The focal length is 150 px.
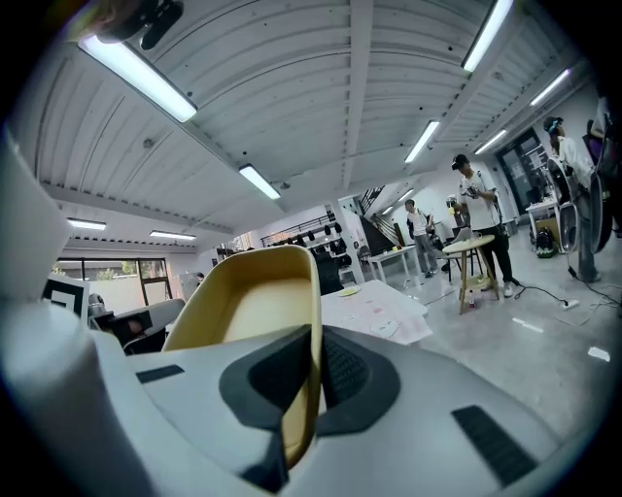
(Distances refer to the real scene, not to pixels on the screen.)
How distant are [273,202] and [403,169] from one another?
13.542 ft

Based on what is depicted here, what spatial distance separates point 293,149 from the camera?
2188 millimetres

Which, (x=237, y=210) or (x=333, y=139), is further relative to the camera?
(x=237, y=210)

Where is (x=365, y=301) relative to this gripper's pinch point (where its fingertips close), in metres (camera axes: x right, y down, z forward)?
(0.268, 0.189, 0.571)

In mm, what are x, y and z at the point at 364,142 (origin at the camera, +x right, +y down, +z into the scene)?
(1028, -2165, 2404)

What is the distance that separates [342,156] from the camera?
274.6cm

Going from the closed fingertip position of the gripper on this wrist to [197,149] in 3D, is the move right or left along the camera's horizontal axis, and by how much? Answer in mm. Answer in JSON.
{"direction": "left", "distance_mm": 1574}

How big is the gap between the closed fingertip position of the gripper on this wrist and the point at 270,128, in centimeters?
241.5

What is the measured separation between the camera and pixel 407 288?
261.3 cm

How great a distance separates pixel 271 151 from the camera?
6.876 feet

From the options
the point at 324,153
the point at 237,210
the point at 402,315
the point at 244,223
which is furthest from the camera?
the point at 244,223

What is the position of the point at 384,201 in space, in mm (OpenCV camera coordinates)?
(2655, -1880, 4966)

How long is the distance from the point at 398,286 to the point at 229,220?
482.3 cm

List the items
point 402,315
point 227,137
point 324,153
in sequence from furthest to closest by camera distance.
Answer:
point 324,153 → point 227,137 → point 402,315

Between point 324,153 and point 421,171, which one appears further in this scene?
point 421,171

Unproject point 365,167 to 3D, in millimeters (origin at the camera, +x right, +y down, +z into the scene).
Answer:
(1389, -2211, 3397)

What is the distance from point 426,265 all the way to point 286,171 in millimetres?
3644

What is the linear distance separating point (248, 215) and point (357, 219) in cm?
406.6

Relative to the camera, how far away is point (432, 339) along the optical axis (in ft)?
3.516

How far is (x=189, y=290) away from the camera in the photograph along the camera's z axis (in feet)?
12.399

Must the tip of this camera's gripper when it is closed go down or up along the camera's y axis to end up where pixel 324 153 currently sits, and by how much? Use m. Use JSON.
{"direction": "up", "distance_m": 1.951}

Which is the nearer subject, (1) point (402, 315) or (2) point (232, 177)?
(1) point (402, 315)

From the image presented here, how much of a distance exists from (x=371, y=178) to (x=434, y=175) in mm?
2245

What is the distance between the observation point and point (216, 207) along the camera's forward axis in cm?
303.8

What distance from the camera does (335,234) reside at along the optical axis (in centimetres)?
382.4

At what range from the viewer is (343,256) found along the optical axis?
360.0 cm

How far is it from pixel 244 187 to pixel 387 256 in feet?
10.404
